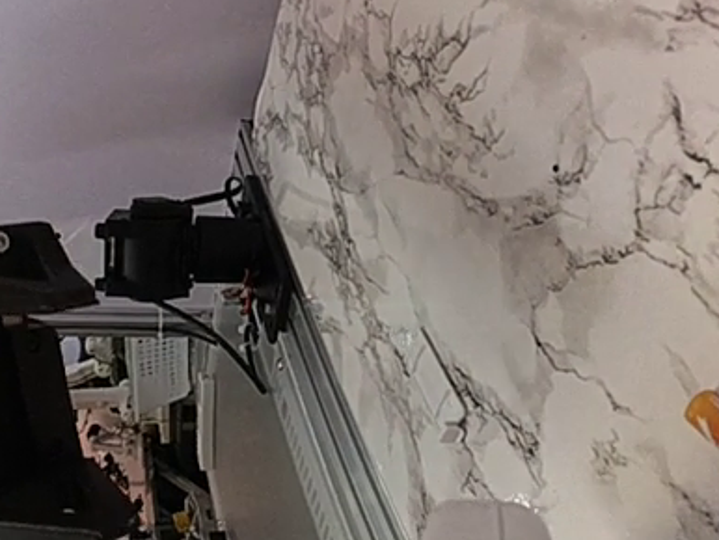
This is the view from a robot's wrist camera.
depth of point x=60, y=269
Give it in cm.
Roughly 19.4 centimeters
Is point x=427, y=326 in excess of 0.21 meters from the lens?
Yes
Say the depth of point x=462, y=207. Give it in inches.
Roughly 10.8 inches
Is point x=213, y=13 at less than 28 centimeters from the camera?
No
